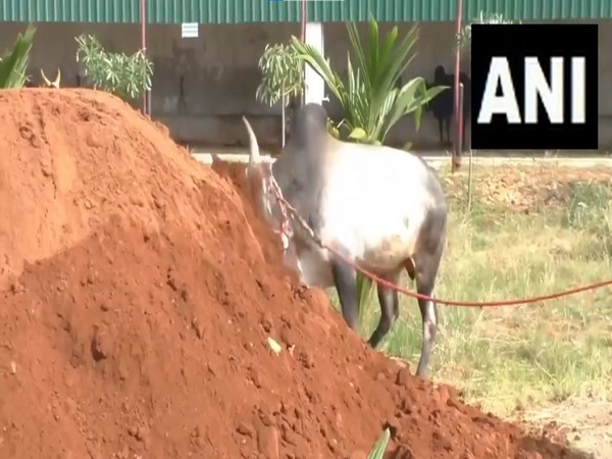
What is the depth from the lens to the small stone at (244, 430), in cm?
483.6
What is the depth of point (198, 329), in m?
4.914
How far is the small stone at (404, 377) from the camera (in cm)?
577.7
